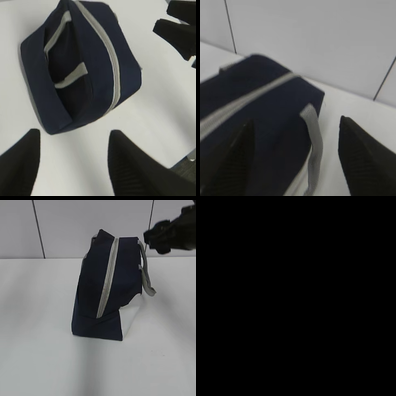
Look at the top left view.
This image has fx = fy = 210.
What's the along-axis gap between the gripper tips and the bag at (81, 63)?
About 8.9 inches along the axis.
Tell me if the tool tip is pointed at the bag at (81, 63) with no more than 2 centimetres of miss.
Yes.
